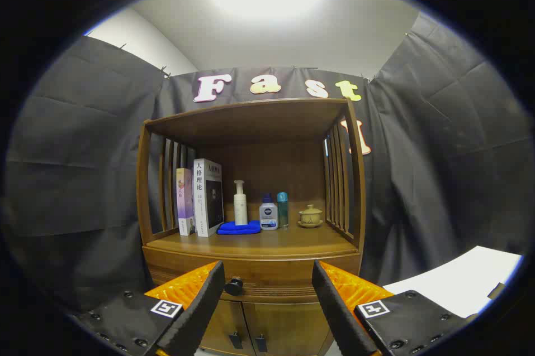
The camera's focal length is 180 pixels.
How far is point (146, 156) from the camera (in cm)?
40.7
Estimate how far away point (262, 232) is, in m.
0.56
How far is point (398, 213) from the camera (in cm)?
91.6
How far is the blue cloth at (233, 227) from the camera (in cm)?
56.6
